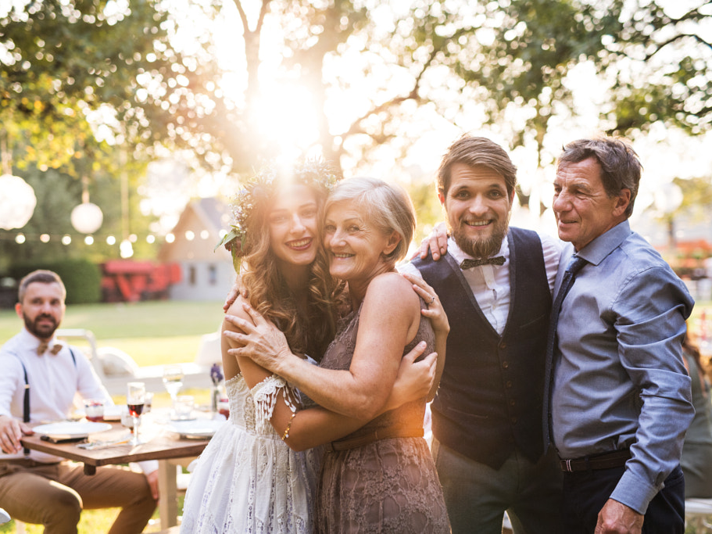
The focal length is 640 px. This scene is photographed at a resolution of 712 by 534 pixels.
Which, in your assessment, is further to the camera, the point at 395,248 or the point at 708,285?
the point at 708,285

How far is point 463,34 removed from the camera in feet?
22.3

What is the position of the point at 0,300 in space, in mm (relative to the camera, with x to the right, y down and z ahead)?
(-16982, 1605, 30343)

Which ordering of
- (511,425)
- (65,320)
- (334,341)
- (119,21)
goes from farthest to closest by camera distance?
(65,320), (119,21), (511,425), (334,341)

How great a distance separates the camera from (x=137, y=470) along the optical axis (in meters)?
4.22

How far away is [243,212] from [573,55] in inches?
179

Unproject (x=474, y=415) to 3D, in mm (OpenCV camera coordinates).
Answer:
(463, 583, 2505)

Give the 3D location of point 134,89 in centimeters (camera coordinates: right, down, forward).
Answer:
(-221, -176, 633)

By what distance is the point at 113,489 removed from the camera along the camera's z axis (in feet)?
12.5

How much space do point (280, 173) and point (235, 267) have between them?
465mm

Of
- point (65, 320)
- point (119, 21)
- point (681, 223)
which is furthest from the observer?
point (681, 223)

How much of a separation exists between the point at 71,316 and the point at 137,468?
24.4 meters

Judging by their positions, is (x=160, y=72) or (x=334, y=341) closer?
(x=334, y=341)

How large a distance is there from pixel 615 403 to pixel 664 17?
502 cm

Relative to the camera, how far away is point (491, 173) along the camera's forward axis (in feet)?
8.06

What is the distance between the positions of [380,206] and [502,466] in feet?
3.83

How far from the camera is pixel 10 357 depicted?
401cm

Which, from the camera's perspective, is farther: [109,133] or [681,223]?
[681,223]

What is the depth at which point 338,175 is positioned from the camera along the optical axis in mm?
2414

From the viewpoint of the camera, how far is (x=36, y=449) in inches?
134

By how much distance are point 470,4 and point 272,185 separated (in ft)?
17.5

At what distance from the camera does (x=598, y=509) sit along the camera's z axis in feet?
7.03

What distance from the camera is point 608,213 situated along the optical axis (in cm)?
228
